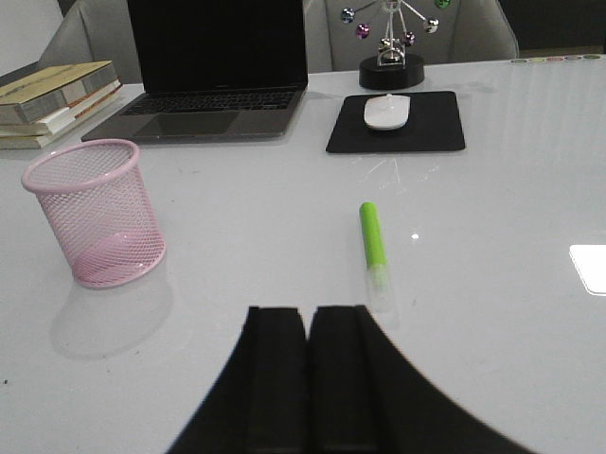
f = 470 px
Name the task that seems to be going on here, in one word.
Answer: Tidying
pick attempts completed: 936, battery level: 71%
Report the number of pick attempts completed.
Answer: 936 pick attempts
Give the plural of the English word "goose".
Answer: Geese
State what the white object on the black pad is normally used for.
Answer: It is a computer mouse, used to move the pointer and click on things on a screen.
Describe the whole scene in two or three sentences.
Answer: A white desk holds a pink mesh cup and a bright green pen-like object with a clear or whitish end. Behind them are a stack of books, an open laptop with a dark screen, a white mouse on a black pad, and an ornament with shiny colored balls. Dark gripper fingers reach in from the bottom edge.
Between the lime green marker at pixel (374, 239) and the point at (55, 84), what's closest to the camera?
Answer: It's the lime green marker at pixel (374, 239).
